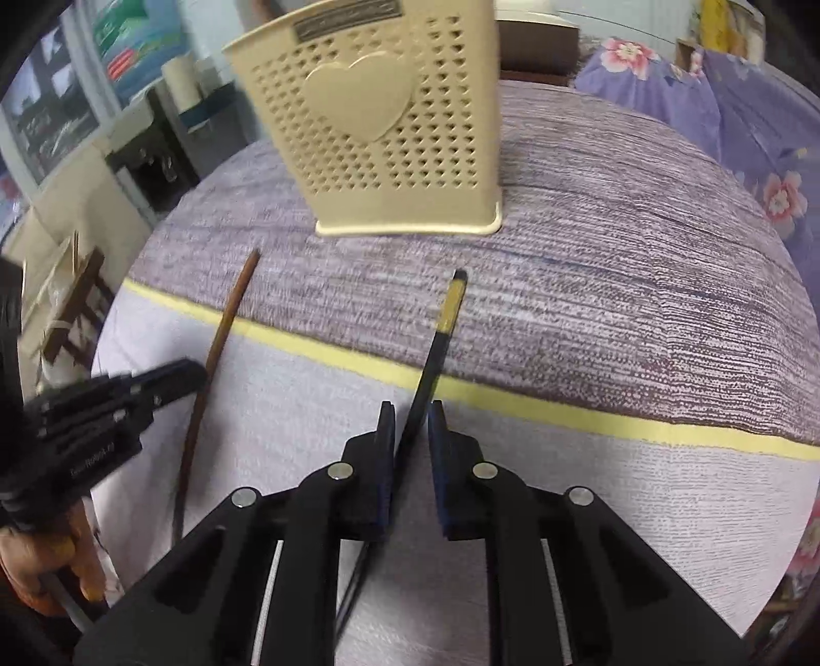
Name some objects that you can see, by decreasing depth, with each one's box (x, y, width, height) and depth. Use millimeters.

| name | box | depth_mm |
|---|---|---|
| cream plastic basket | [224, 0, 277, 235] | 131 |
| black chopstick | [335, 269, 132, 377] | 106 |

